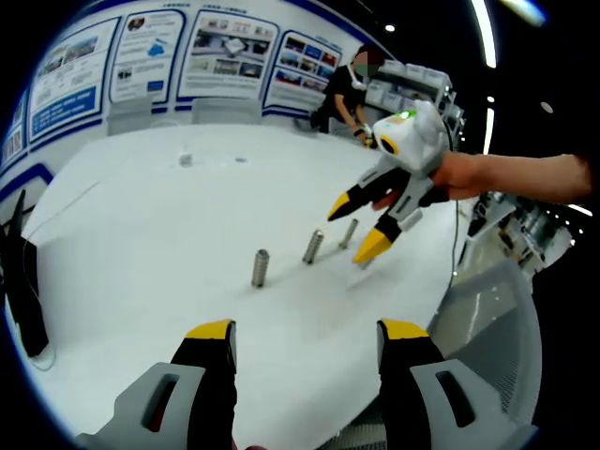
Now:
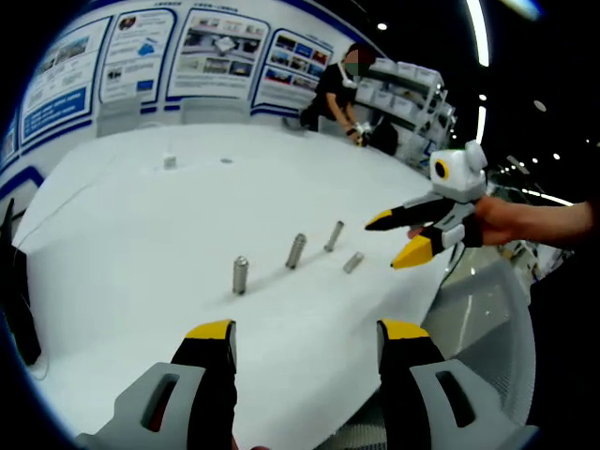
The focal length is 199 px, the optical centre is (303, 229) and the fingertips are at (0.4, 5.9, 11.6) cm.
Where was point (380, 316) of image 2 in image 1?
[389, 313]
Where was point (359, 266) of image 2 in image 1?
[374, 263]
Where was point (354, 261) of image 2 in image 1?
[369, 257]
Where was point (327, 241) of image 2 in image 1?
[342, 238]
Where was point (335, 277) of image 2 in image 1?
[350, 272]
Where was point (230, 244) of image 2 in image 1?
[245, 240]
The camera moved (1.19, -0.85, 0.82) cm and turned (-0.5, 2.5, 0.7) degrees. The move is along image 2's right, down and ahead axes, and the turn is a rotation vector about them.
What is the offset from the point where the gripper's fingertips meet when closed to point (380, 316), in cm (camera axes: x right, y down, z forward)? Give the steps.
Same point in image 1: (389, 313)
Lens distortion: too large to triangulate
Depth ≈ 25.3 cm
Right of the camera ≈ 11.1 cm
Down from the camera ≈ 12.5 cm
Offset = (right, down, depth) - fingertips = (11.1, 12.5, 25.3) - (0.4, 5.9, 11.6) = (10.7, 6.6, 13.7) cm
Is that point where the fingertips would close? no
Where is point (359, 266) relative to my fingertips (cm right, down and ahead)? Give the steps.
Same point in image 1: (374, 263)
Lens distortion: small
Corrected for the turn = (374, 263) rotated by (0.5, -2.5, -0.7) degrees = (365, 260)
Shift in x = 365 - 359 = 6 px, too small to triangulate
Depth ≈ 32.7 cm
Right of the camera ≈ 9.7 cm
Down from the camera ≈ 6.3 cm
Offset = (right, down, depth) - fingertips = (9.7, 6.3, 32.7) - (0.4, 5.9, 11.6) = (9.3, 0.4, 21.1) cm
Is that point where the fingertips would close? no
